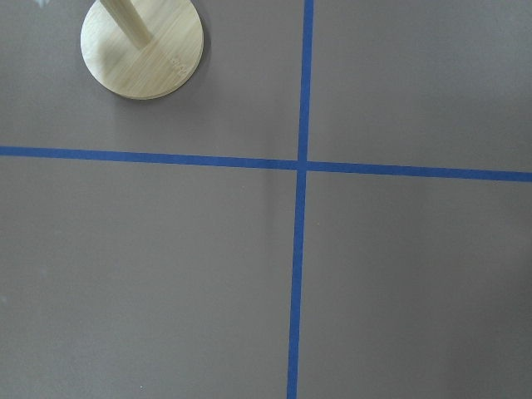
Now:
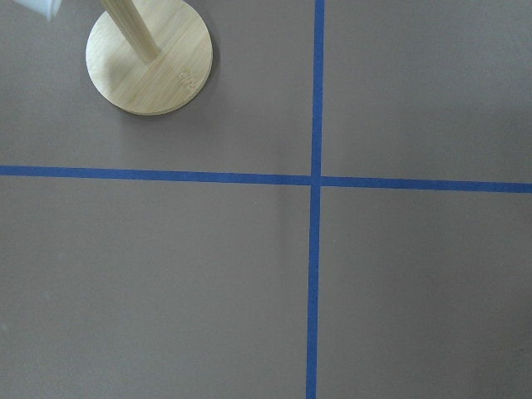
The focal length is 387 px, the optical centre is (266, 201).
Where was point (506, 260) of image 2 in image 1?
[485, 246]
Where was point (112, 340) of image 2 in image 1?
[105, 314]
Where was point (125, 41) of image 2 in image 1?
[117, 27]
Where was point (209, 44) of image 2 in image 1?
[200, 30]
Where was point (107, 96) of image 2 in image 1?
[101, 80]
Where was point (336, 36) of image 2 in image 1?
[325, 24]
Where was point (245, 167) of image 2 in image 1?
[234, 151]
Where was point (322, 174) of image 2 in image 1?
[309, 159]
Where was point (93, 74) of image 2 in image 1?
[87, 59]
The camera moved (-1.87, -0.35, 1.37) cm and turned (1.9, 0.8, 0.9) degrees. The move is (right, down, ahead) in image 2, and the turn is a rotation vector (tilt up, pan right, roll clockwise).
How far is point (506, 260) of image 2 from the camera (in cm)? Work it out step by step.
Match in image 1: (485, 246)
Lens distortion: small
Corrected for the turn = (485, 246) rotated by (-1.9, -0.8, -0.9) degrees = (480, 255)
Disparity in x = 480 - 506 = -26 px
Pixels from centre = 480 - 266 = 214 px
Depth = (focal length * move right - pixels from centre * move ahead) / disparity = (387 * (-1.87) - 214 * 1.37) / (-26) = (-723.69 - 293.18) / (-26) = -1016.87 / (-26) = 39.1 cm
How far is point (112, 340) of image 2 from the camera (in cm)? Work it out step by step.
Match in image 1: (105, 314)
Lens distortion: small
Corrected for the turn = (105, 314) rotated by (-1.9, -0.8, -0.9) degrees = (99, 331)
Disparity in x = 99 - 112 = -13 px
Pixels from centre = 99 - 266 = -167 px
Depth = (focal length * move right - pixels from centre * move ahead) / disparity = (387 * (-1.87) - (-167) * 1.37) / (-13) = (-723.69 - (-228.79)) / (-13) = -494.9 / (-13) = 38.1 cm
